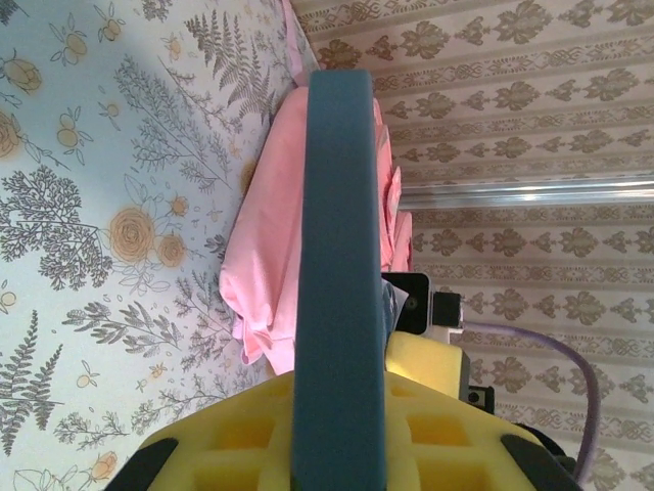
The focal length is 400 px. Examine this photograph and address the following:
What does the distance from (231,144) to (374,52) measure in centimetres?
34.4

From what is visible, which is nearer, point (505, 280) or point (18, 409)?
point (18, 409)

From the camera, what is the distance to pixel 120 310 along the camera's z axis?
0.933ft

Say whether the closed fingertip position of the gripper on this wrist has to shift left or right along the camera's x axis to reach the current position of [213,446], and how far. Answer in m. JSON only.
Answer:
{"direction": "left", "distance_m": 0.021}

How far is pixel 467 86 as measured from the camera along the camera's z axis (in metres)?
0.67

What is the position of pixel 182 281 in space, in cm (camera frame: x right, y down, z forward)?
(-12.8, 3.1, 34.3)

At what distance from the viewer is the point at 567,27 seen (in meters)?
0.54

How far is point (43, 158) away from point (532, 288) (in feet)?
2.78

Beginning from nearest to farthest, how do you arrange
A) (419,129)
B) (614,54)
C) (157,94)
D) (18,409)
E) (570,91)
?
1. (18,409)
2. (157,94)
3. (614,54)
4. (570,91)
5. (419,129)

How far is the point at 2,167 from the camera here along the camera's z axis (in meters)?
0.21

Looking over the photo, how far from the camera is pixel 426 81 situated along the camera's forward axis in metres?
0.67

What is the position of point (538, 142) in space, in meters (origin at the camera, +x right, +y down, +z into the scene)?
(0.401, -0.200, 0.764)

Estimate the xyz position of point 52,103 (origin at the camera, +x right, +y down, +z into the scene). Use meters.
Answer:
(-0.169, -0.086, 0.239)

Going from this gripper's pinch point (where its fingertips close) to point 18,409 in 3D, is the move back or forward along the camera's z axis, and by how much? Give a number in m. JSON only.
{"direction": "forward", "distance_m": 0.128}

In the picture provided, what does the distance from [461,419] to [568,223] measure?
927 mm

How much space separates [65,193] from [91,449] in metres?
0.17

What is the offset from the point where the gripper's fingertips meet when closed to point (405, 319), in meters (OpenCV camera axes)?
(0.047, 0.014, 0.167)

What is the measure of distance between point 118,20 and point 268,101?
0.21m

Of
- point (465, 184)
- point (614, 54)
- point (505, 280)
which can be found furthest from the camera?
point (465, 184)

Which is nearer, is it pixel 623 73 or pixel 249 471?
pixel 249 471

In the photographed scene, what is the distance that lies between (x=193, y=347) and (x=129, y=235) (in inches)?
4.74

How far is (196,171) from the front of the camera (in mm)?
360

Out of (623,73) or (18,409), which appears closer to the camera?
(18,409)

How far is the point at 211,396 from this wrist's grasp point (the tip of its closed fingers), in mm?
328

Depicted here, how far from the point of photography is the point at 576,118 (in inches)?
27.24

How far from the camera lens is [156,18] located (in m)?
0.31

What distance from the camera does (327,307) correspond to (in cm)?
6.0
